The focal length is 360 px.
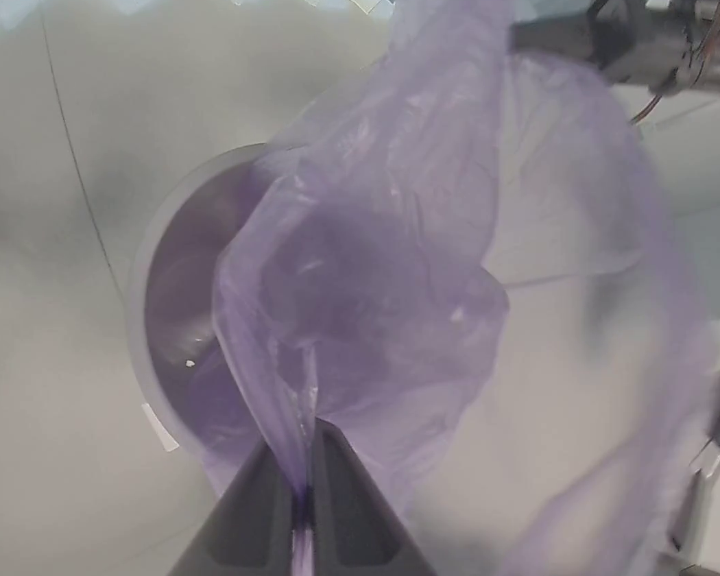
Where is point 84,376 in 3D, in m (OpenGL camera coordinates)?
(-0.293, -0.106, -0.311)

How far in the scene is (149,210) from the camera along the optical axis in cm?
36.9

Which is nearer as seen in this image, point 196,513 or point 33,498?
point 33,498

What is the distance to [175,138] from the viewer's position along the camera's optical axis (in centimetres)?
39.2

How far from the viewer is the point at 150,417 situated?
1.164ft

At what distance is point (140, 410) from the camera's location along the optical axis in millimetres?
349

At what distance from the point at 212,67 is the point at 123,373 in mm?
440

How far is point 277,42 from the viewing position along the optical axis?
50.5 cm

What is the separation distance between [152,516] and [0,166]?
17.64 inches

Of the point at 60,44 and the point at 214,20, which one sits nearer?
the point at 60,44

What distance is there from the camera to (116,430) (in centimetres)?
32.8

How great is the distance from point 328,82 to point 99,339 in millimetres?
546

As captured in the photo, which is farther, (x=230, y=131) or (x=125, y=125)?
(x=230, y=131)

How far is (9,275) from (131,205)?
0.534 ft

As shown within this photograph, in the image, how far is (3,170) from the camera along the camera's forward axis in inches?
10.05

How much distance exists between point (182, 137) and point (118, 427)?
37.0 centimetres

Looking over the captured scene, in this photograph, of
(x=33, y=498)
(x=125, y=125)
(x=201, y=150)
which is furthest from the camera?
(x=201, y=150)

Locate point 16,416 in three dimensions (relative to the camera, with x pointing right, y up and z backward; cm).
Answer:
(-35.0, -15.1, -25.8)

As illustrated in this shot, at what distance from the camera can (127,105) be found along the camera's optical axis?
0.351 m

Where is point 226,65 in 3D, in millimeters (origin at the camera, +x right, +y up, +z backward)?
(-193, 335, -444)

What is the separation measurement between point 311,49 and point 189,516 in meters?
0.752

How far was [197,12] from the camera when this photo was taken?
415 millimetres

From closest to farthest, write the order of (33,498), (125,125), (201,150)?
(33,498), (125,125), (201,150)
